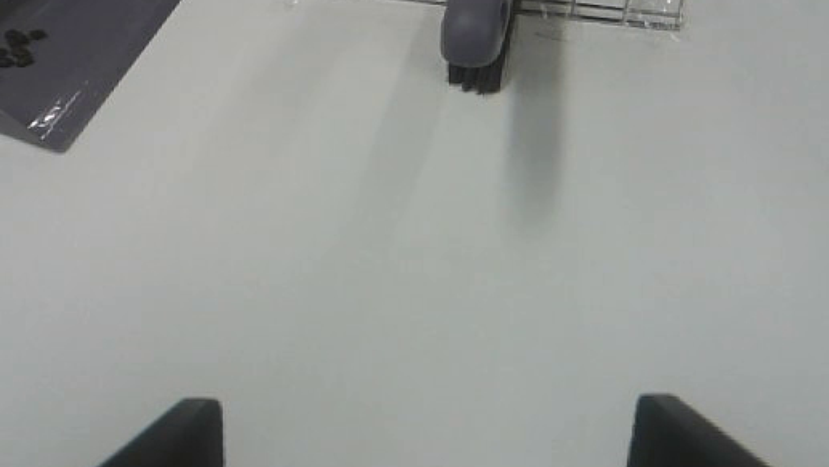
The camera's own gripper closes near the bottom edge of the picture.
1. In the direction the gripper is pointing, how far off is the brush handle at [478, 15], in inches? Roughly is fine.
About 10 in
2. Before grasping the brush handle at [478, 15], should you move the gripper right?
Yep
